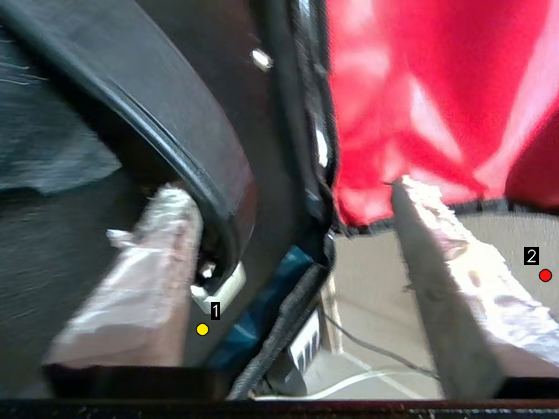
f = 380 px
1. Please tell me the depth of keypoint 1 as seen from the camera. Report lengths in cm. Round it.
21 cm
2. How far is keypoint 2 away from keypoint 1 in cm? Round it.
29 cm
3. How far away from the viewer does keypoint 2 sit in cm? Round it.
32 cm
